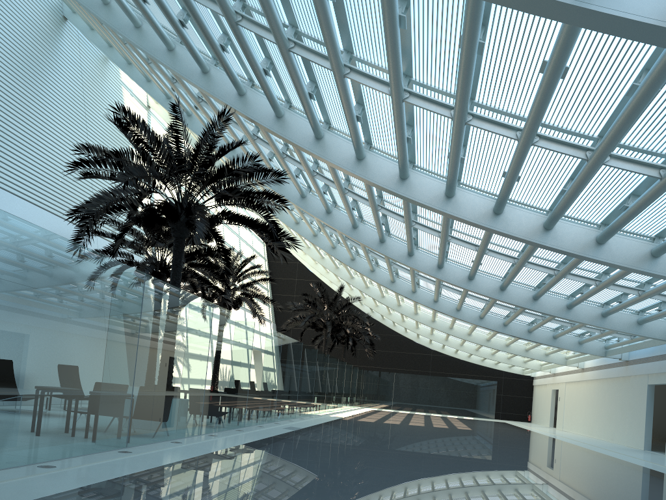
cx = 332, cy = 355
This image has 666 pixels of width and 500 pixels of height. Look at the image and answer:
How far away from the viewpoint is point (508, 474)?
974cm

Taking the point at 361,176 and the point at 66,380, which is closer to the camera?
the point at 66,380

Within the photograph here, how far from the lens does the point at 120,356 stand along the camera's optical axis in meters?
8.11

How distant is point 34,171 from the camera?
16.6 meters

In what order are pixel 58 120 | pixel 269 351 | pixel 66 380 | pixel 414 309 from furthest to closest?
pixel 414 309, pixel 58 120, pixel 269 351, pixel 66 380

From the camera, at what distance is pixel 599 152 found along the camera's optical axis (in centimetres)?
723

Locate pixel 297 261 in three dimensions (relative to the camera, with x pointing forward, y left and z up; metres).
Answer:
(43.29, 2.71, 7.19)

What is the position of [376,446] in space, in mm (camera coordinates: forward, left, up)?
(12614, -962, -2029)

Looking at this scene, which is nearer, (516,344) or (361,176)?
(361,176)

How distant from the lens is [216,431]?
12171 millimetres

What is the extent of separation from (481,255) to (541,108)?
23.4ft

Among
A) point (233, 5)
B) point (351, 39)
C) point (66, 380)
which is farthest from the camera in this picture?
point (233, 5)

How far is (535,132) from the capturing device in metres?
7.36

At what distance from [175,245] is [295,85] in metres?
4.48

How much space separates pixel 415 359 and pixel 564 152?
3395 cm

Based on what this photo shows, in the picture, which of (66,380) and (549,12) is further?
(66,380)

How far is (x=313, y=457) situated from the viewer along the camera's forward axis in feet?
32.0

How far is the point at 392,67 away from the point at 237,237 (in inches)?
1185

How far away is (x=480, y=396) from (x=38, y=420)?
3547 cm

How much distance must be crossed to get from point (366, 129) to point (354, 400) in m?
26.3

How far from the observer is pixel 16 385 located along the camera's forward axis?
608 centimetres

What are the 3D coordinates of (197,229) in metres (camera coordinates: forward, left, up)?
(10.70, 2.56, 2.38)

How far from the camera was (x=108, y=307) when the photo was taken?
7.71m
